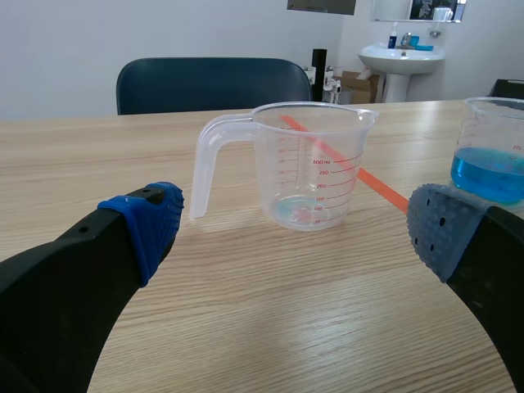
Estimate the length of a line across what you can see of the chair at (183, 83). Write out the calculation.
Actual size ≈ 42.7 cm
Edge pixels: (116, 87), (307, 78)
Size in the image = √((307 − 116)² + (87 − 78)²) = 191 px
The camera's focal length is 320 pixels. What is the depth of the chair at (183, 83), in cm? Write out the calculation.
Depth = focal length × actual size / size in the image = 320 × 42.7 / 191 = 71.5 cm
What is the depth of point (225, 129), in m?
0.232
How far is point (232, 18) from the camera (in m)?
1.987
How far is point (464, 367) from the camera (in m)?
0.161
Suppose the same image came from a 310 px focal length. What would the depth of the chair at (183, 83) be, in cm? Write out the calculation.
Depth = focal length × actual size / size in the image = 310 × 42.7 / 191 = 69.3 cm
